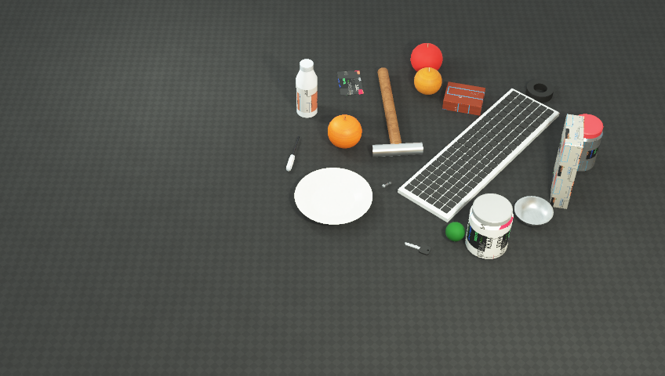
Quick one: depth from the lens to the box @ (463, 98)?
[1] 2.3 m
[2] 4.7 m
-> 1
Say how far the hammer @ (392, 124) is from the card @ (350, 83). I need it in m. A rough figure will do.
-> 0.2 m.
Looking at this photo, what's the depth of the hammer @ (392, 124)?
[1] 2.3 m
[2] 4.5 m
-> 1
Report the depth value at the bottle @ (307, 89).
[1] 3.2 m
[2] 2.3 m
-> 2
